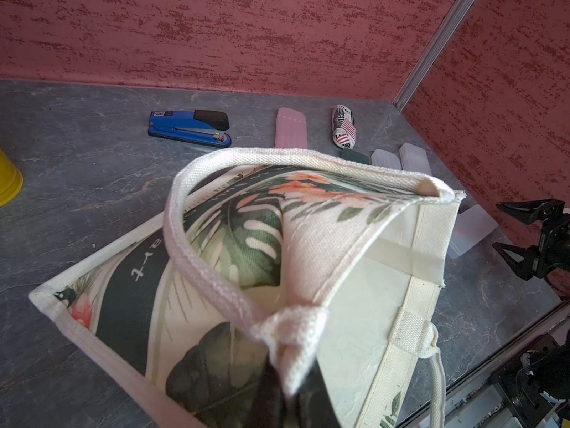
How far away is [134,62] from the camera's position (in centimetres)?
53.5

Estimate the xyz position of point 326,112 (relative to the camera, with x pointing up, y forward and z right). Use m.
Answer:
(0.280, 0.706, 0.125)

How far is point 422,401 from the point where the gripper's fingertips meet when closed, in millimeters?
375

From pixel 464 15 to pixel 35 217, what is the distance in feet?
3.593

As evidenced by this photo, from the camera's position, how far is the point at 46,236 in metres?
0.331

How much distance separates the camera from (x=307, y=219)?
0.100 metres

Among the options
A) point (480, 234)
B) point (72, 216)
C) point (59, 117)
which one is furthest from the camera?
point (480, 234)

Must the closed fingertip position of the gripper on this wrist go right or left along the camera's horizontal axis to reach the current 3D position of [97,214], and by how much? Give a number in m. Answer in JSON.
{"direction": "left", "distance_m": 0.282}

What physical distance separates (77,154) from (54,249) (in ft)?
0.553

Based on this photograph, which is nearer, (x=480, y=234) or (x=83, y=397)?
(x=83, y=397)

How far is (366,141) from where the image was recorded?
0.679 meters

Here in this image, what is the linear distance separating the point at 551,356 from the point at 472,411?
150 mm

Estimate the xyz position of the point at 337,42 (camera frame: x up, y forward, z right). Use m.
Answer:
(0.438, 0.651, 0.146)

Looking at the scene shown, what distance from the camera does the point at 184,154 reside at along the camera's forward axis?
47.5cm

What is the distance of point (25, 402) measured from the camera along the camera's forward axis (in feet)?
0.803

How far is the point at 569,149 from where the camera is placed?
21.39 inches

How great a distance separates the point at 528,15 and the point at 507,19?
0.148 feet

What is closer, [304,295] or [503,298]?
[304,295]

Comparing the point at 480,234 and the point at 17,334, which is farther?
the point at 480,234

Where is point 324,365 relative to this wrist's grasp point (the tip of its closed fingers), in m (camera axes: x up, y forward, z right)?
(-0.062, 0.094, 0.029)

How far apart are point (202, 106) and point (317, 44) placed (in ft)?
1.130

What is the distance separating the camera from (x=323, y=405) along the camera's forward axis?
0.061 m

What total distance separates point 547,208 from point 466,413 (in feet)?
1.126

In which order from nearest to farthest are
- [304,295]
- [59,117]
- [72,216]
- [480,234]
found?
1. [304,295]
2. [72,216]
3. [59,117]
4. [480,234]

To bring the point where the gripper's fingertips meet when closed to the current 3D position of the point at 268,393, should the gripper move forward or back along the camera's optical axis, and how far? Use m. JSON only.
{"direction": "back", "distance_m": 0.029}

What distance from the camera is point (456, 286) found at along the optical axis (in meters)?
0.475

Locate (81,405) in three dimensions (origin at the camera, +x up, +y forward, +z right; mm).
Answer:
(-185, 253, -210)
